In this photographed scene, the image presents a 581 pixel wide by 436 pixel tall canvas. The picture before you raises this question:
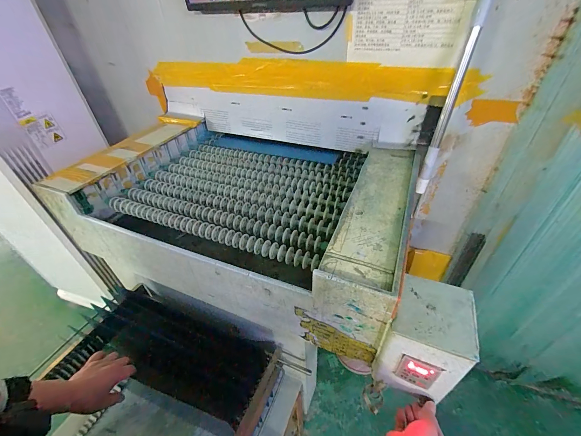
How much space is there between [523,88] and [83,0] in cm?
166.8

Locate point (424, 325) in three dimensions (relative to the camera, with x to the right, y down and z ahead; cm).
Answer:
(22.3, 17.9, 44.6)

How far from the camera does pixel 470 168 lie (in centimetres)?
85.0

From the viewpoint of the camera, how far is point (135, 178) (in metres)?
0.92

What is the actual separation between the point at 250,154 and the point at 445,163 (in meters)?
0.69

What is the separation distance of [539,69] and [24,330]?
9.319 ft

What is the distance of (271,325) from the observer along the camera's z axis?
26.47 inches

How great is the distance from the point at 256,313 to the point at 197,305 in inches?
10.47

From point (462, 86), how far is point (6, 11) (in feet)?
6.11

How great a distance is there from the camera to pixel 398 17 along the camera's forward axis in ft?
2.29

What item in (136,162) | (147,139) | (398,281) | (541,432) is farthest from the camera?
(541,432)

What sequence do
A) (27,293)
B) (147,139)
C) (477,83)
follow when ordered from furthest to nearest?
(27,293) > (147,139) > (477,83)

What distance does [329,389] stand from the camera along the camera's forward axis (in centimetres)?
136.7

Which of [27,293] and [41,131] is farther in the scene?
[27,293]

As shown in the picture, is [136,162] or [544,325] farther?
[544,325]

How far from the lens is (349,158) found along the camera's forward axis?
95.3 centimetres

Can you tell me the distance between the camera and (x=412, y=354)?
46.0cm

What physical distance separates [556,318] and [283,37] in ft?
4.87

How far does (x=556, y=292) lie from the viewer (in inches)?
39.34

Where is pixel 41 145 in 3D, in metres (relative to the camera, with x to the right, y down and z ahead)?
(-0.983, -0.286, 1.041)

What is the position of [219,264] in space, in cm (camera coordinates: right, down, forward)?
(-15.8, 10.4, 59.2)

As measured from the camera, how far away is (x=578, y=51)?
1.968ft

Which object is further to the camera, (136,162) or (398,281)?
(136,162)
